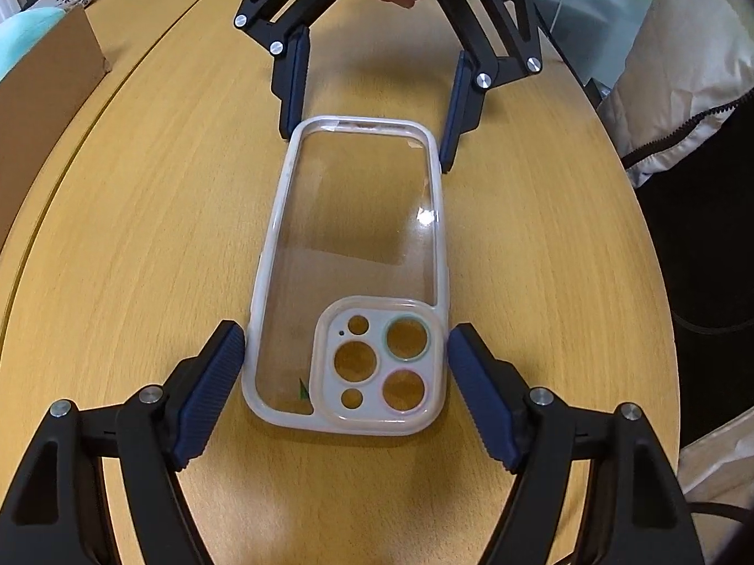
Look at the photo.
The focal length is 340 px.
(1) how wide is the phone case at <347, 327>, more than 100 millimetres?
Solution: No
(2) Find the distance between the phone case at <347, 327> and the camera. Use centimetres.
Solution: From the viewpoint of this photo, the phone case at <347, 327> is 11.4 centimetres away.
